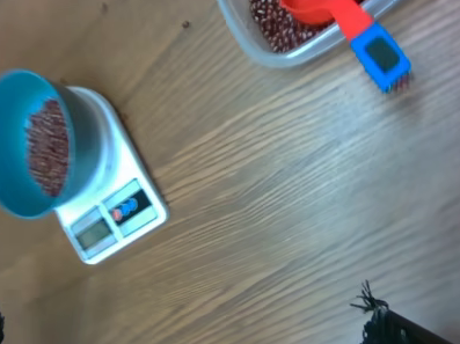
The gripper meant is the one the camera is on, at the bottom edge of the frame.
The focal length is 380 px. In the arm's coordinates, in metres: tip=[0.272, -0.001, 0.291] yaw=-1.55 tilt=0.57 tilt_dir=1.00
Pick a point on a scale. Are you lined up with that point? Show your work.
Scale: pixel (115, 210)
Going straight down, the gripper lands at: (335, 192)
Gap right in the picture ≈ -0.256 m
Gap up in the picture ≈ -0.039 m
Picture right, in the arm's axes = (cos(yaw), sin(yaw)) = (cos(-1.55), sin(-1.55)) = (0.021, -1.000)
Picture up, in the arm's axes = (-sin(yaw), cos(yaw)) = (1.000, 0.021)
Move = gap right × picture right + gap up × picture up = -0.256 × (0.021, -1.000) + (-0.039) × (1.000, 0.021) = (-0.044, 0.255) m
New position = tip + move = (0.272, -0.001) + (-0.044, 0.255) = (0.228, 0.254) m
Distance to move = √((-0.044)² + 0.255²) = 0.259 m
Lined up (within 0.02 m)? 0.259 ≥ 0.02, so no
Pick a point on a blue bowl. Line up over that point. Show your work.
Blue bowl: pixel (20, 92)
Going straight down, the gripper lands at: (335, 192)
Gap right in the picture ≈ -0.359 m
Gap up in the picture ≈ 0.106 m
Picture right, in the arm's axes = (cos(yaw), sin(yaw)) = (cos(-1.55), sin(-1.55)) = (0.021, -1.000)
Picture up, in the arm's axes = (-sin(yaw), cos(yaw)) = (1.000, 0.021)
Move = gap right × picture right + gap up × picture up = -0.359 × (0.021, -1.000) + 0.106 × (1.000, 0.021) = (0.098, 0.361) m
New position = tip + move = (0.272, -0.001) + (0.098, 0.361) = (0.370, 0.360) m
Distance to move = √(0.098² + 0.361²) = 0.374 m
Lined up already (within 0.02 m)? 0.374 ≥ 0.02, so no
